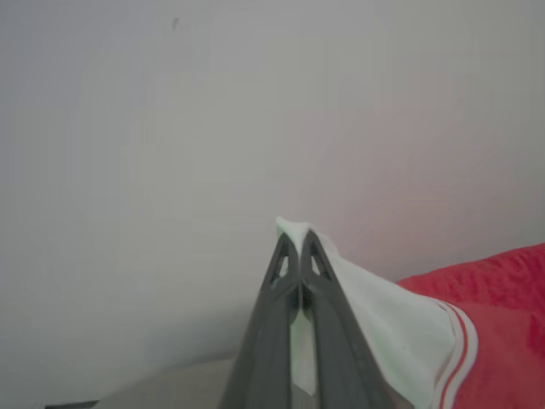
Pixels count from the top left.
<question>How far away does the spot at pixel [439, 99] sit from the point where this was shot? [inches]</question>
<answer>I'd say 11.0 inches.</answer>
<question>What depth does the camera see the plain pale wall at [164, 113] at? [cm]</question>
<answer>Roughly 33.0 centimetres.</answer>
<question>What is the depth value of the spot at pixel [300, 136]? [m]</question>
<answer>It's 0.336 metres away.</answer>
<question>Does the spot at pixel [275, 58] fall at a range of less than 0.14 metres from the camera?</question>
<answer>No</answer>
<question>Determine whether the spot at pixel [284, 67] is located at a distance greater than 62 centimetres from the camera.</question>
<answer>No</answer>
